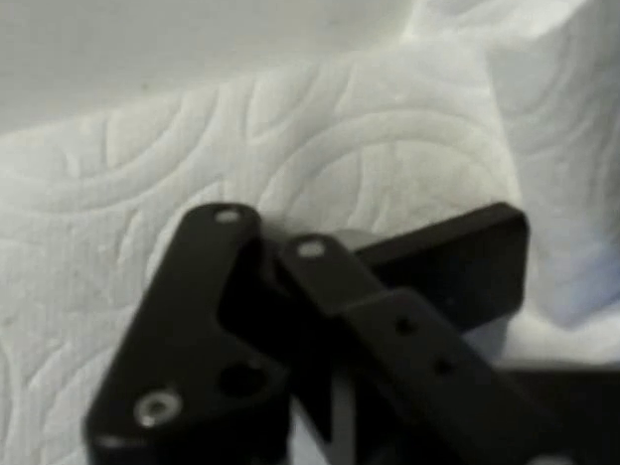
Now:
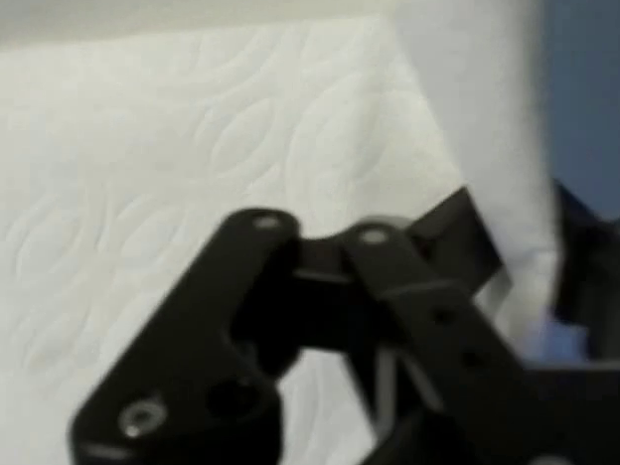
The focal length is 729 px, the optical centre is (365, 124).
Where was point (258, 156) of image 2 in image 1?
hidden
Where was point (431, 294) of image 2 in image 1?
on the gripper
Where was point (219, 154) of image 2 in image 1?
hidden
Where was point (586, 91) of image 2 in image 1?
out of view
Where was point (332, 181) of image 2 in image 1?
hidden
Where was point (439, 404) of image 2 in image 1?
on the gripper
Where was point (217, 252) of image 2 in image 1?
on the gripper
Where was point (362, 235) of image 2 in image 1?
on the gripper
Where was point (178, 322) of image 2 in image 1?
on the gripper
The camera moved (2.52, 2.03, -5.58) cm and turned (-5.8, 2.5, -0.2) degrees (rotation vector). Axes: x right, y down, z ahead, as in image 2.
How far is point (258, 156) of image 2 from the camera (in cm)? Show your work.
Same point in image 1: hidden, so can't triangulate
Depth by eye ≈ 20.5 cm
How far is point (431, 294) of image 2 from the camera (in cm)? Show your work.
Same point in image 1: it moves with the camera, so can't triangulate
Depth by eye ≈ 10.1 cm
